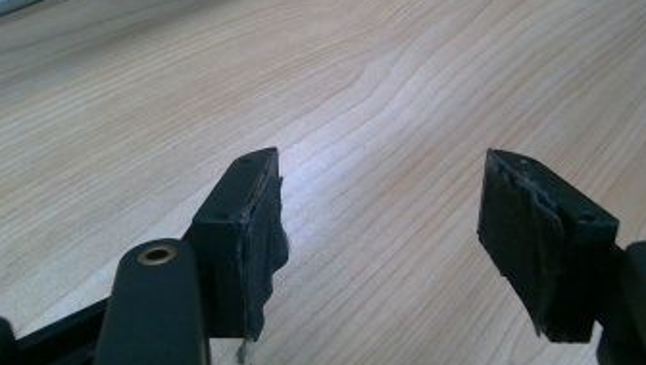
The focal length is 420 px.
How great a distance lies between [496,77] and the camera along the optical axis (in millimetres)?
211

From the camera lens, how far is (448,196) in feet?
0.57

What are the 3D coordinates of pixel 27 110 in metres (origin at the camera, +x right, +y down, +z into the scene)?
(-0.111, -0.027, 0.160)

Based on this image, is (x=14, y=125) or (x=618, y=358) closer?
(x=618, y=358)

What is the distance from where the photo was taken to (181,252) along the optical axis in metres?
0.07

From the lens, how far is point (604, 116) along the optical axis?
0.21 metres

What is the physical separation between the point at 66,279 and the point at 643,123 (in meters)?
0.27

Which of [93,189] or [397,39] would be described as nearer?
[93,189]

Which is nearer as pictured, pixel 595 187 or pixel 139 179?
pixel 139 179

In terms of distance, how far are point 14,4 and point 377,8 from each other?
163 mm

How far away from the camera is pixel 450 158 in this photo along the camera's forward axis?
0.18 m

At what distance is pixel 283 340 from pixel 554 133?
6.36 inches

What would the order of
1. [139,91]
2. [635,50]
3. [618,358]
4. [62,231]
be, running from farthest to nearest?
[635,50] > [139,91] > [62,231] > [618,358]

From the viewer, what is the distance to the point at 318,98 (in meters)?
0.18

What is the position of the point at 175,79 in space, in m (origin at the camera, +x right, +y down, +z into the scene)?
(-0.062, -0.043, 0.177)

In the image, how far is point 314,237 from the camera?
15.8 centimetres

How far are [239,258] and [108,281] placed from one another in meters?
0.09

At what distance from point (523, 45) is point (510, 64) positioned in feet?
0.07

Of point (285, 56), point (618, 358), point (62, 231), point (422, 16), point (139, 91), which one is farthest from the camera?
point (422, 16)

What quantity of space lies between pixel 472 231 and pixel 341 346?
71 millimetres

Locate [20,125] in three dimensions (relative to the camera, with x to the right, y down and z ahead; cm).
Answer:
(-11.1, -2.1, 15.7)

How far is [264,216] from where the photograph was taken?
86mm

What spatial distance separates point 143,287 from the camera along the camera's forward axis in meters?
0.06
